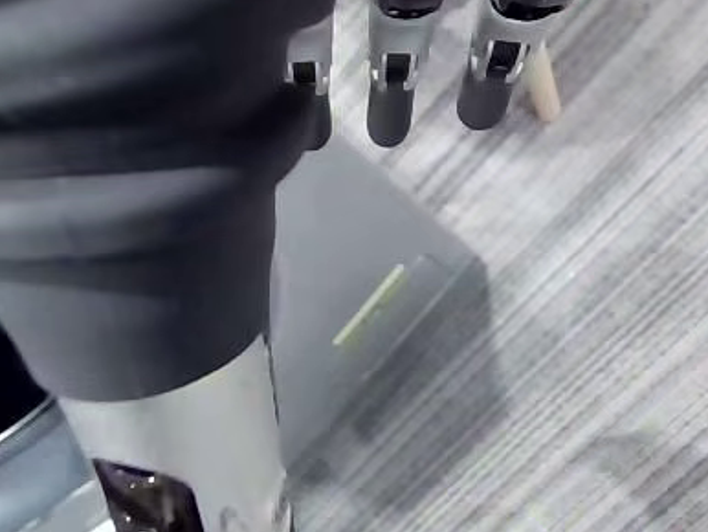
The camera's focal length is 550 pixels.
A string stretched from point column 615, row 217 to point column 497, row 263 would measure 12.0 cm.
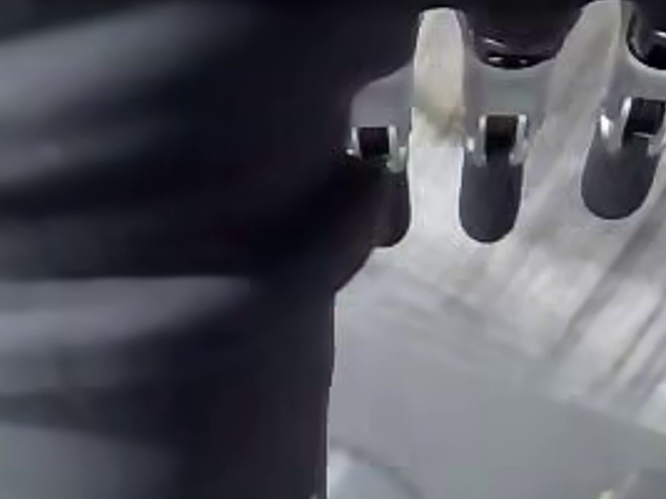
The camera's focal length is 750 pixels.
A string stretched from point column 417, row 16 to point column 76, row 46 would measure 3.2 cm.
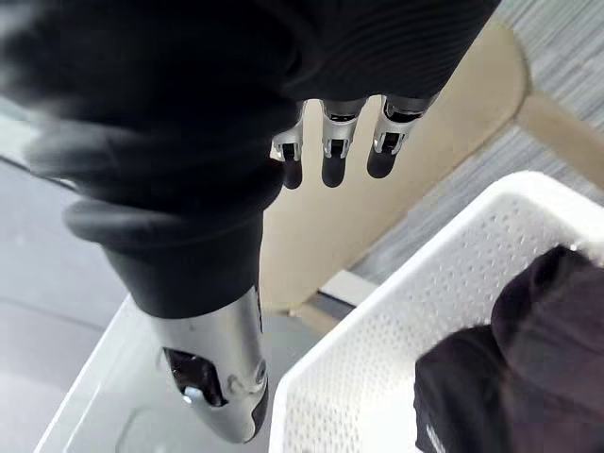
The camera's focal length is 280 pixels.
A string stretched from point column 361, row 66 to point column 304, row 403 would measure 39.2 cm.
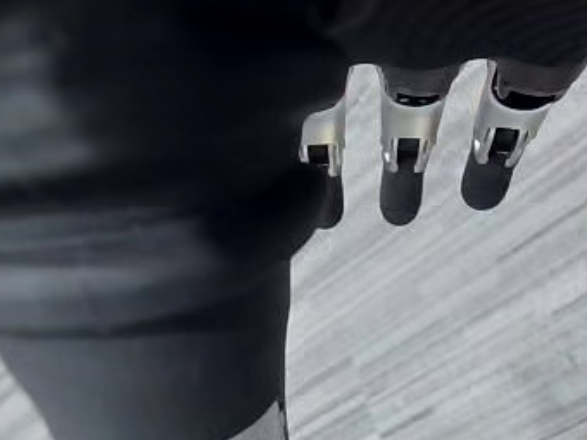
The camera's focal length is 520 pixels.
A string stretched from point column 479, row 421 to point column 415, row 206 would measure 54.8 cm.
